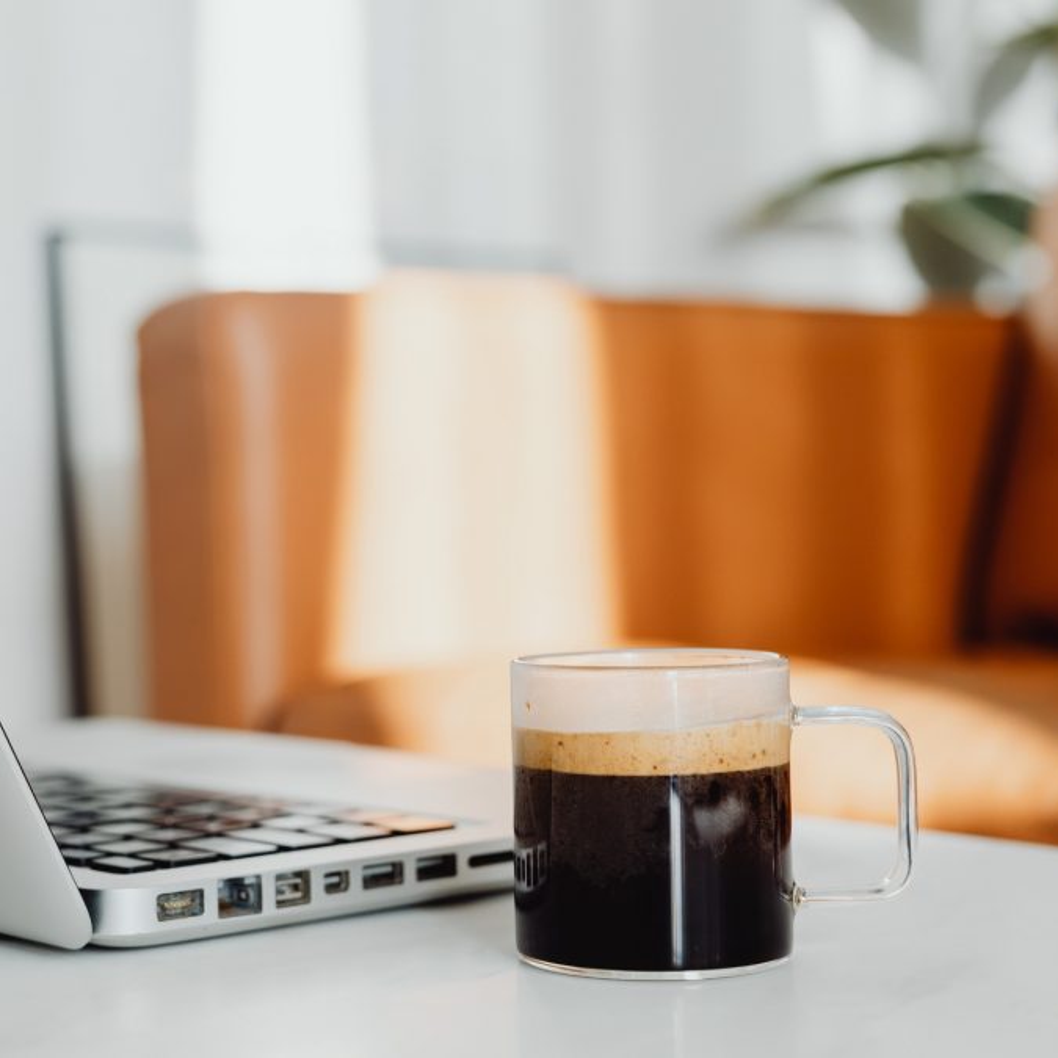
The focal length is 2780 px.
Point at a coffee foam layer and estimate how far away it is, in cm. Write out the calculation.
Location: (659, 750)
Edges: (516, 754), (790, 746)
Size in the image = √((790 - 516)² + (754 - 746)²) = 274 px
Physical size ≈ 7.2 cm
Depth = focal length · physical size / size in the image = 2780 · 7.2 / 274 = 73.1 cm
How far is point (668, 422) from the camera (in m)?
1.765
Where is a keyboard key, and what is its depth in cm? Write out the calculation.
Location: (279, 837)
Edges: (223, 839), (331, 842)
Size in the image = √((331 - 223)² + (842 - 839)²) = 108 px
Physical size ≈ 3.2 cm
Depth = focal length · physical size / size in the image = 2780 · 3.2 / 108 = 82.4 cm
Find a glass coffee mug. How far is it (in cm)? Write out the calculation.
Location: (666, 811)
Edges: (518, 839), (914, 767)
Size in the image = √((914 - 518)² + (839 - 767)²) = 402 px
Physical size ≈ 10.5 cm
Depth = focal length · physical size / size in the image = 2780 · 10.5 / 402 = 72.6 cm
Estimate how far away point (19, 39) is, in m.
1.811
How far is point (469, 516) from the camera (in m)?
1.667
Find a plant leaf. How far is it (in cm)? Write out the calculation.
Location: (861, 170)
Edges: (745, 224), (983, 144)
Size in the image = √((983 - 745)² + (224 - 144)²) = 251 px
Physical size ≈ 21.4 cm
Depth = focal length · physical size / size in the image = 2780 · 21.4 / 251 = 237.0 cm
